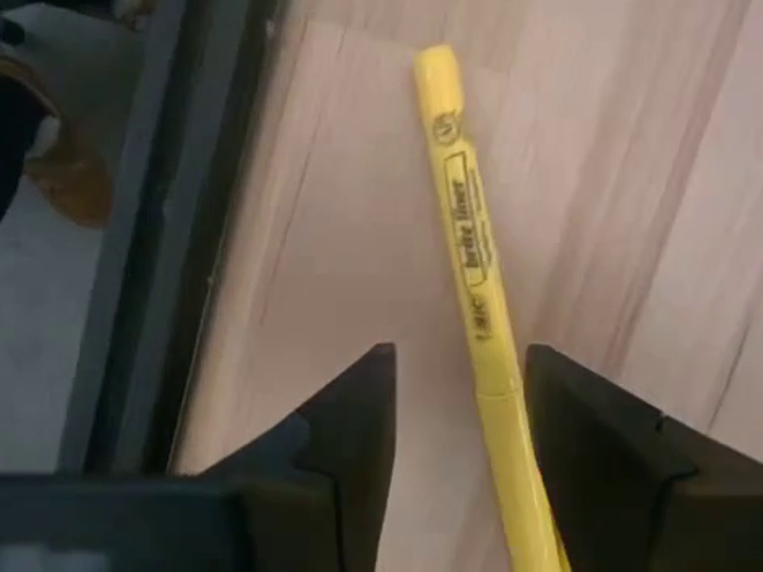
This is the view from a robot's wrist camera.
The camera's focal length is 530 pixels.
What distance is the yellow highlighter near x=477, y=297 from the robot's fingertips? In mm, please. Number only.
16
